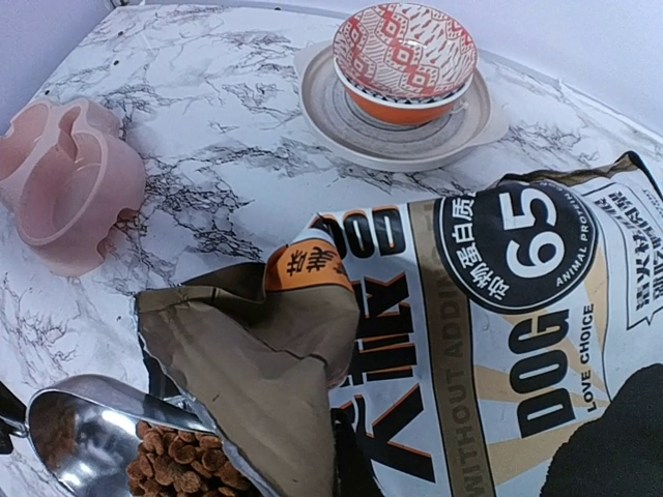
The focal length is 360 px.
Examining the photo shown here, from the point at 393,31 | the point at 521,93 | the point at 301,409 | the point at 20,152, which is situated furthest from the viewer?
the point at 20,152

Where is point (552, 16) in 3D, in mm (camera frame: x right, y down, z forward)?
(256, -256, 283)

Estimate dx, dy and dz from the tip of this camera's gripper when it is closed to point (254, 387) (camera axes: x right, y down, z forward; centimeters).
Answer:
(-1.8, -1.8, -1.3)

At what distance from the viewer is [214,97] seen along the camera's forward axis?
0.363 m

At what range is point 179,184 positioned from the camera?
1.065 feet

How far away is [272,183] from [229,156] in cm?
5.7

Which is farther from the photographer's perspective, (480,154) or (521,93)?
(521,93)

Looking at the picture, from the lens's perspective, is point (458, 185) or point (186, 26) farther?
point (186, 26)

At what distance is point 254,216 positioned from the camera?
0.303 metres

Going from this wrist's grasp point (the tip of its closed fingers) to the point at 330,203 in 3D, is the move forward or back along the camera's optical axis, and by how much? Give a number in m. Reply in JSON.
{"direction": "forward", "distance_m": 0.206}

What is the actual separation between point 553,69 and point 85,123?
54.7cm

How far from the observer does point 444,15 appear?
10.07 inches

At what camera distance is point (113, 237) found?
12.30 inches

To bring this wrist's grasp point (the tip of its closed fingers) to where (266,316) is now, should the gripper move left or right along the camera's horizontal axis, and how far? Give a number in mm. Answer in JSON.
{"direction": "left", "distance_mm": 20}

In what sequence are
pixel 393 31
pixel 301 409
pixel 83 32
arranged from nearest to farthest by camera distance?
pixel 301 409 → pixel 393 31 → pixel 83 32

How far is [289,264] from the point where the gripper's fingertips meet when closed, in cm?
5.7

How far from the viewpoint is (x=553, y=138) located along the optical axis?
11.94 inches

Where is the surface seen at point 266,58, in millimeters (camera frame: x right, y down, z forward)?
(-66, -220, 378)

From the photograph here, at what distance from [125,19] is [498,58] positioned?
602 millimetres

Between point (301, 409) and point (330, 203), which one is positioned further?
point (330, 203)

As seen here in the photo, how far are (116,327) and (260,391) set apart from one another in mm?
265

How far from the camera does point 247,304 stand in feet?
0.390

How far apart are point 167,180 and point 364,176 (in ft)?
0.630

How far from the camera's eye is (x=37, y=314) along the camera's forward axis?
29.3cm

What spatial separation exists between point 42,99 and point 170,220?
0.955 ft

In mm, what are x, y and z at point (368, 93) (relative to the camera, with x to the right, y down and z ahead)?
(35, -116, 254)

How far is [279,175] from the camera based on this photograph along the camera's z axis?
315 mm
